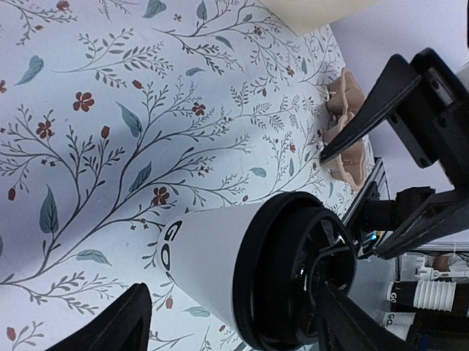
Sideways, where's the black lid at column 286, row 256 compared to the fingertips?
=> Right 0.8 inches
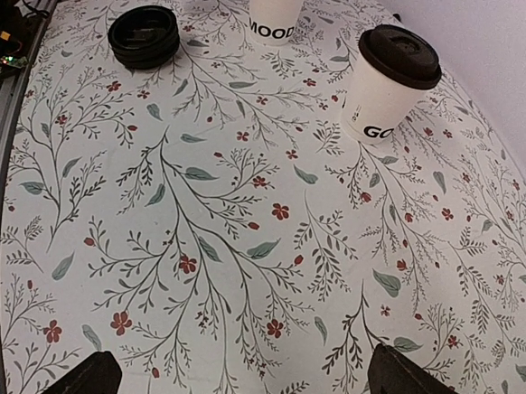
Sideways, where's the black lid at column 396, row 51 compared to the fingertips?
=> Right 5.5 inches
